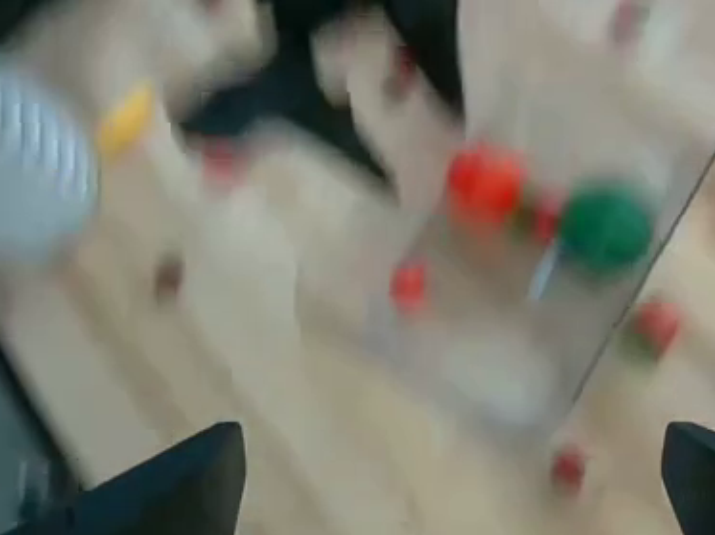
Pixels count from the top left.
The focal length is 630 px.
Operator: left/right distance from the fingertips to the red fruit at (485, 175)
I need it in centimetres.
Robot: right 3.5 centimetres
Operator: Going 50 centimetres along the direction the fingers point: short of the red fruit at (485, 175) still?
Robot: no
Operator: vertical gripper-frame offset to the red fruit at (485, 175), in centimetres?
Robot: up 1.5 centimetres
